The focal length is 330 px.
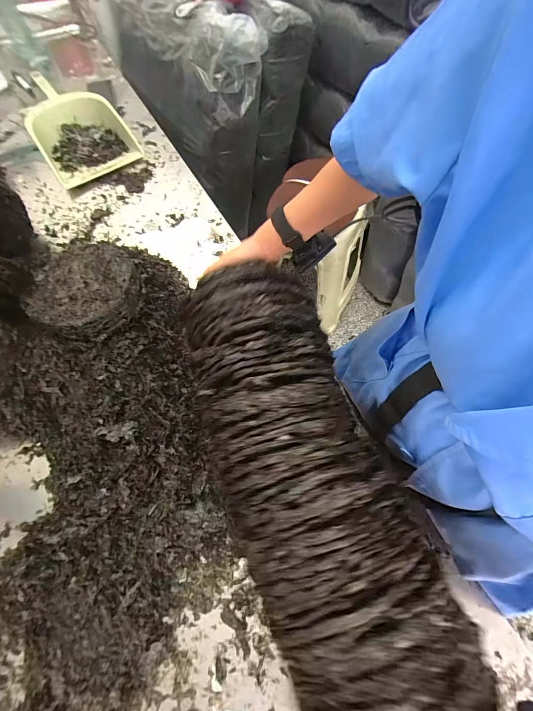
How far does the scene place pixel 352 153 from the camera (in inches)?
12.49

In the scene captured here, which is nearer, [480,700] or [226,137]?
[480,700]

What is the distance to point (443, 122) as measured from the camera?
0.646 feet

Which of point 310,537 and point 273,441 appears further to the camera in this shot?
point 273,441

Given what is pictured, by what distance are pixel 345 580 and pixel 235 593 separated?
25.1 centimetres

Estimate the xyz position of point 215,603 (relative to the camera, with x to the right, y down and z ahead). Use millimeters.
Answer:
(-73, 355, 475)

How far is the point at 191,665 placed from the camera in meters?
0.45

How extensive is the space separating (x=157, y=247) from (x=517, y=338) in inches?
29.05

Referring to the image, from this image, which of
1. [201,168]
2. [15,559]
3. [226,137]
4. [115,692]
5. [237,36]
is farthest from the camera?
[201,168]

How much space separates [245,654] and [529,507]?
1.490 ft

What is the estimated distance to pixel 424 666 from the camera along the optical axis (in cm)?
28.4

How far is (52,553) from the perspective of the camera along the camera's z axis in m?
0.48

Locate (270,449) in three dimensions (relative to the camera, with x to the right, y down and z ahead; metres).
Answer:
(0.005, 0.104, 0.368)

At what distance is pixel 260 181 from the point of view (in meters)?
1.37

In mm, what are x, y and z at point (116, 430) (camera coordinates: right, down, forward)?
(-246, 123, 547)

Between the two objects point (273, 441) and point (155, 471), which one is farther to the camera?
point (155, 471)

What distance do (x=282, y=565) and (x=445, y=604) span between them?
0.16m

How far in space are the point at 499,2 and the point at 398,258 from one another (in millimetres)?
1197

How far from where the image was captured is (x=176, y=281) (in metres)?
0.71

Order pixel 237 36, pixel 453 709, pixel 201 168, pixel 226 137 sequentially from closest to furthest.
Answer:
1. pixel 453 709
2. pixel 237 36
3. pixel 226 137
4. pixel 201 168

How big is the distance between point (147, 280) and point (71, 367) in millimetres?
230

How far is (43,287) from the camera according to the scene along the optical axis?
24.54 inches

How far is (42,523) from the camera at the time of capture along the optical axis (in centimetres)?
52.4
